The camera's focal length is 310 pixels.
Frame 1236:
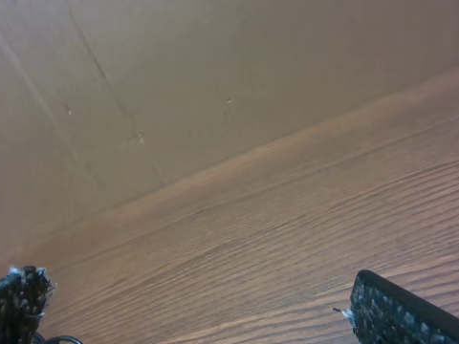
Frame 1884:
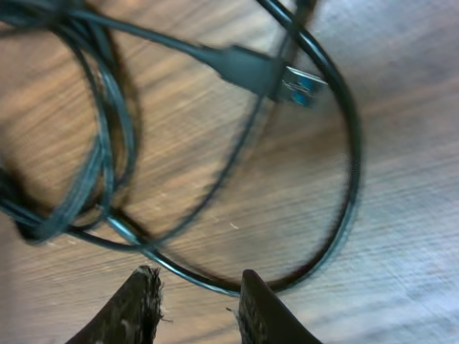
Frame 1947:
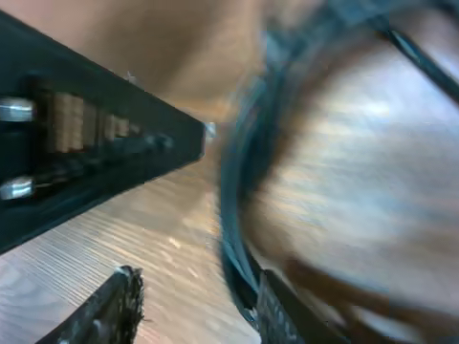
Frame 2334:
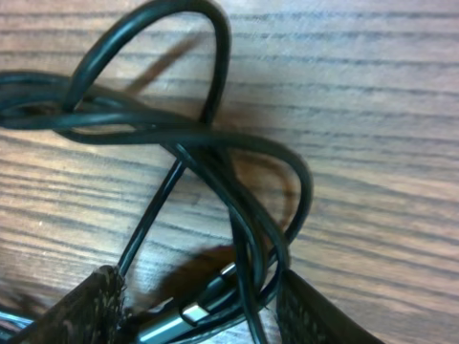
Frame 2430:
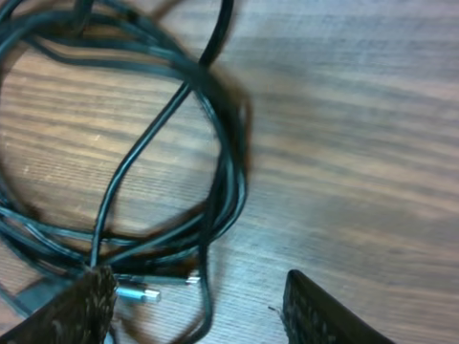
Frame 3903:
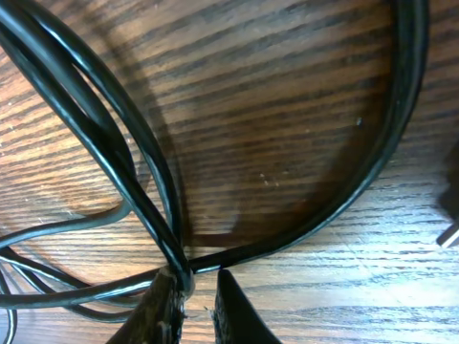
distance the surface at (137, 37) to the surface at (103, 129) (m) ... 0.023
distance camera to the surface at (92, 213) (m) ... 0.110
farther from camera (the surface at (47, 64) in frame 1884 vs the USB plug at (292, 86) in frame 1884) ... surface at (47, 64) in frame 1884
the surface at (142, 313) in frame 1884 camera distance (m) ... 0.068
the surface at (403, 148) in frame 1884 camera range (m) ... 0.118
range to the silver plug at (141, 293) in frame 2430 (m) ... 0.170
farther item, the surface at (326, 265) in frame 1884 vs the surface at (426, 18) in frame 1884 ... surface at (326, 265) in frame 1884
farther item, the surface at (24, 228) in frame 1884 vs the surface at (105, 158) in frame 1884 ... surface at (24, 228) in frame 1884
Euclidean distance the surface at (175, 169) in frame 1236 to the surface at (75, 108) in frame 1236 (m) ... 0.230
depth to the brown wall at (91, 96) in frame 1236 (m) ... 0.567
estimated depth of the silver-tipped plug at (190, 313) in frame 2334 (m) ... 0.121
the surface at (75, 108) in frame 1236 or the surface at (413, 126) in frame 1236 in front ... surface at (413, 126) in frame 1236
